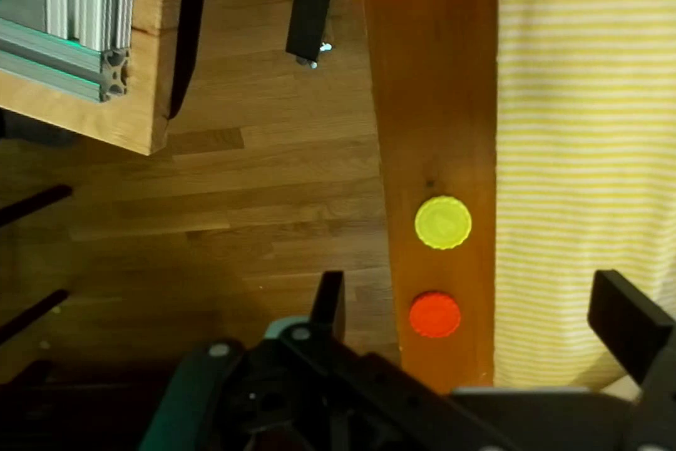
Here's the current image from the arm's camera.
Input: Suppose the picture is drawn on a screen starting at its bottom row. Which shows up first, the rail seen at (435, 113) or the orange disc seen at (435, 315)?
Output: The orange disc
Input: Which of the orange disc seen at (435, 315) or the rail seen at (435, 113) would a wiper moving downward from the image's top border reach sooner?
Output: The rail
